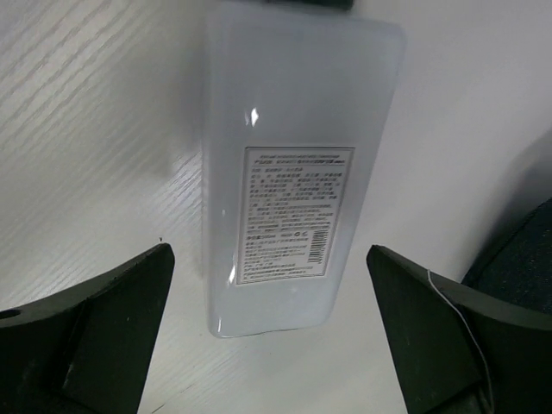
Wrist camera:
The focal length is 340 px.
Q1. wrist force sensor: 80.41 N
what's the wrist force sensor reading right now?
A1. 80.41 N

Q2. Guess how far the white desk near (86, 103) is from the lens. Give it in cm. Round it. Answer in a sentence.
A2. By my estimate, the white desk near (86, 103) is 14 cm from the camera.

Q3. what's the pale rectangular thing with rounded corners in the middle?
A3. it looks like a cloudy, see-through plastic case or box with a printed label.

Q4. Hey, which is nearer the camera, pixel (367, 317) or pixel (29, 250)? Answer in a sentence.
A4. Pixel (367, 317) and pixel (29, 250) differ in depth, and the closer of them is pixel (29, 250).

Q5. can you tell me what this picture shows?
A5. a frosted plastic item with a label full of small print sits on a pale surface between two dark gripper fingers.

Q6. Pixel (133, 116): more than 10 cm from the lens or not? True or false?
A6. true

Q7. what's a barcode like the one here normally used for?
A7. scanning to identify a product

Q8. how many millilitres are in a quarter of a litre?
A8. 250 millilitres

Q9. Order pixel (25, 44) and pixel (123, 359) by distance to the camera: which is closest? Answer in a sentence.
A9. Of pixel (123, 359) and pixel (25, 44), the one nearer the lens is pixel (123, 359).

